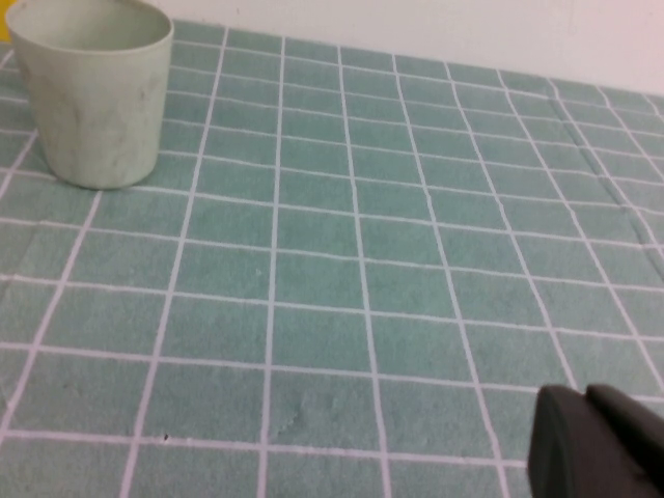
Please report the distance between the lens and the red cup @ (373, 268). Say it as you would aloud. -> red cup not visible
